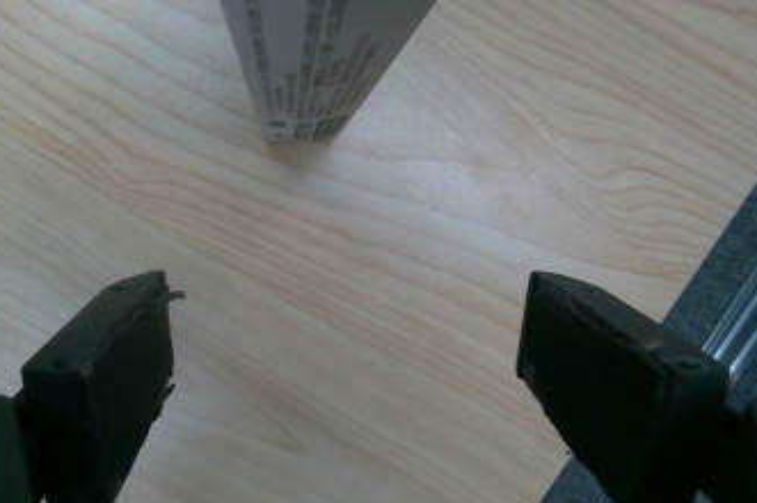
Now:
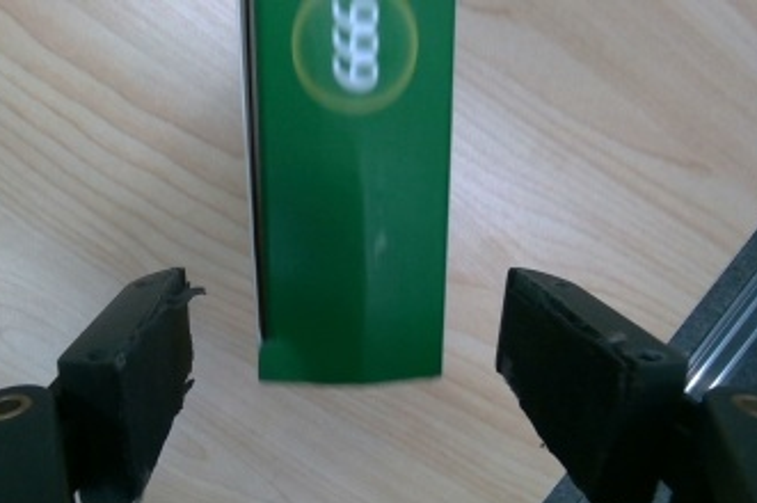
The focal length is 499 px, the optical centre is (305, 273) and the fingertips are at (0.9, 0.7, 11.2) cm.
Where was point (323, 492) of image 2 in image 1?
[332, 426]
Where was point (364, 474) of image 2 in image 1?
[379, 402]
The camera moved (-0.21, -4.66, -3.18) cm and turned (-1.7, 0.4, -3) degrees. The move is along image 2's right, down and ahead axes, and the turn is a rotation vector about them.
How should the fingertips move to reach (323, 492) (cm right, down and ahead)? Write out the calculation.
In image 1: (332, 426)
Lens distortion: small
Corrected for the turn = (332, 426) rotated by (1.7, -0.4, 3) degrees = (321, 411)
Disparity in y = 411 - 492 = -81 px
Pixels from centre = 411 - 273 = 138 px
Depth = (focal length * move down - pixels from centre * move ahead) / disparity = (499 * (-4.66) - 138 * (-3.18)) / (-81) = (-2325.34 - (-438.84)) / (-81) = -1886.5 / (-81) = 23.3 cm
Right of the camera = (x - centre x) * depth / focal length = (323 - 305) * 23.3 / 499 = 0.8 cm
Down from the camera = (y - centre y) * depth / focal length = (492 - 273) * 23.3 / 499 = 10.2 cm
Offset = (right, down, depth) - fingertips = (0.8, 10.2, 23.3) - (0.9, 0.7, 11.2) = (-0.1, 9.5, 12.1) cm
Is that point where the fingertips would close? no
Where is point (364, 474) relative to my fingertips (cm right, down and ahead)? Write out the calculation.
In image 1: (379, 402)
Lens distortion: small
Corrected for the turn = (379, 402) rotated by (1.7, -0.4, 3) degrees = (369, 390)
Disparity in y = 390 - 474 = -84 px
Pixels from centre = 390 - 273 = 117 px
Depth = (focal length * move down - pixels from centre * move ahead) / disparity = (499 * (-4.66) - 117 * (-3.18)) / (-84) = (-2325.34 - (-372.06)) / (-84) = -1953.28 / (-84) = 23.3 cm
Right of the camera = (x - centre x) * depth / focal length = (364 - 305) * 23.3 / 499 = 2.8 cm
Down from the camera = (y - centre y) * depth / focal length = (474 - 273) * 23.3 / 499 = 9.4 cm
Offset = (right, down, depth) - fingertips = (2.8, 9.4, 23.3) - (0.9, 0.7, 11.2) = (1.9, 8.7, 12.1) cm
Is that point where the fingertips would close? no
